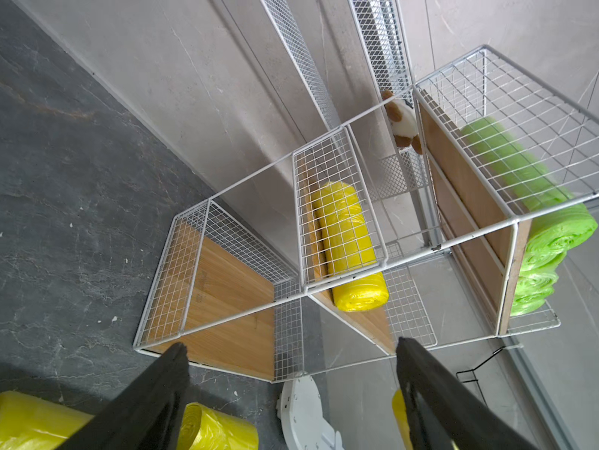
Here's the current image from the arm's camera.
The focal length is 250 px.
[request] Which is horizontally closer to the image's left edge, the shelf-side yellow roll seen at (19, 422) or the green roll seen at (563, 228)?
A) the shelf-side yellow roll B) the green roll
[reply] A)
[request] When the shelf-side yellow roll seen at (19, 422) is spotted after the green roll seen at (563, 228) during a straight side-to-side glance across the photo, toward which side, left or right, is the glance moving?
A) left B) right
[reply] A)
